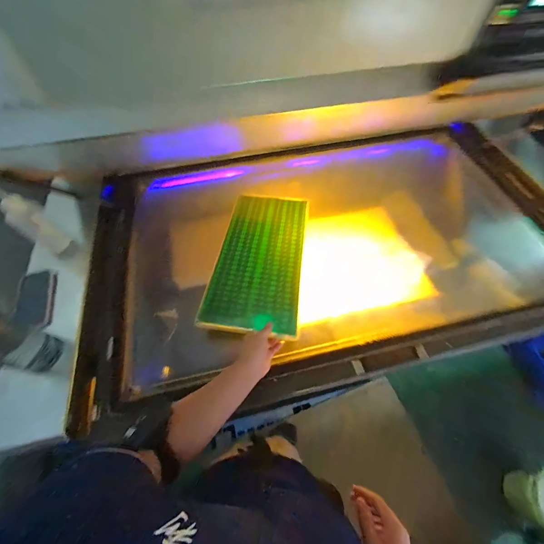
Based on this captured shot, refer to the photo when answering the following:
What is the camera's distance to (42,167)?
614mm

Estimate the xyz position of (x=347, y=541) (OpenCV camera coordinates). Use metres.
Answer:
(0.116, 0.417, 0.411)

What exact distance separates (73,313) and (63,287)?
76 mm

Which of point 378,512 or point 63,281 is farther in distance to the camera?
point 63,281

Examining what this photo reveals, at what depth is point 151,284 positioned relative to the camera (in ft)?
2.648

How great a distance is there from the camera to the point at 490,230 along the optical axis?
1.071 m

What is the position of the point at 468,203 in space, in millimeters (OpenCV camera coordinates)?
(818, -287, 1104)

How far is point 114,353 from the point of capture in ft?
2.127

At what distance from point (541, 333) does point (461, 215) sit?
771 millimetres

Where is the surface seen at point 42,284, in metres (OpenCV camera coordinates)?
(-0.565, 0.032, 0.650)

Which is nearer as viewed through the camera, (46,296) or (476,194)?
(46,296)

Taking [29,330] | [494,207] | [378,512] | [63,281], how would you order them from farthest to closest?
[494,207], [63,281], [29,330], [378,512]

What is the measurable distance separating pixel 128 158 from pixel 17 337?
0.545m

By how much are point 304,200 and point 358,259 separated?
14.15 inches

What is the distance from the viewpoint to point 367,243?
3.590 ft

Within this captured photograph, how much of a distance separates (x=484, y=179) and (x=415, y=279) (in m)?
0.504

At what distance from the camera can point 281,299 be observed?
67.3cm

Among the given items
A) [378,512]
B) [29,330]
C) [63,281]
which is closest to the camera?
[378,512]

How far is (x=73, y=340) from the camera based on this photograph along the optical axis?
60.5cm

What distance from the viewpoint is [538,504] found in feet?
3.615

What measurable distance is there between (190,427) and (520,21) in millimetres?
1207

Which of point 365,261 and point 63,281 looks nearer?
point 63,281

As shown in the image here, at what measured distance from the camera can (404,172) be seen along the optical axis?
116.8 centimetres
